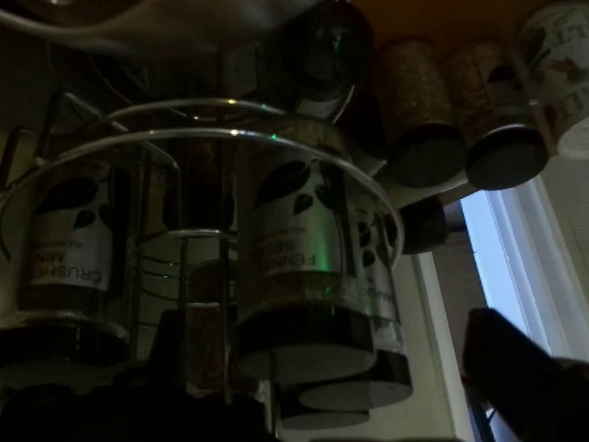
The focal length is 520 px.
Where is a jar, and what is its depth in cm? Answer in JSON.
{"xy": [305, 338], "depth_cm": 15.1}
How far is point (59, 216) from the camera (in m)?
0.17
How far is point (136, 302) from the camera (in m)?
0.19
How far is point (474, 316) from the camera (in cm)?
15.4
